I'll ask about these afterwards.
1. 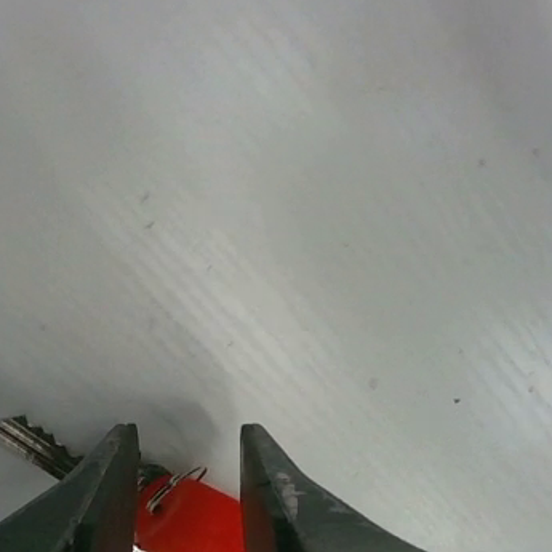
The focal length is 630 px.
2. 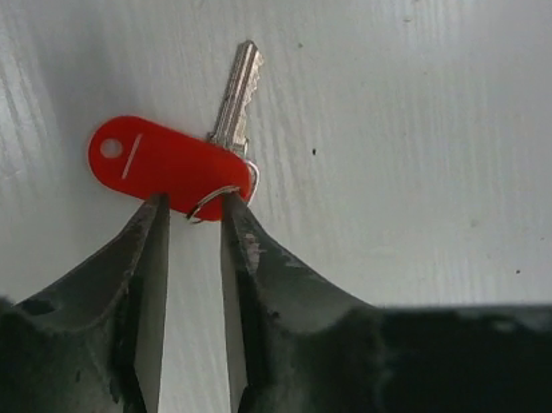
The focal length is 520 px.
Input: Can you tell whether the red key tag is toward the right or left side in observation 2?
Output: left
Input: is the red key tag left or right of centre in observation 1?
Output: left
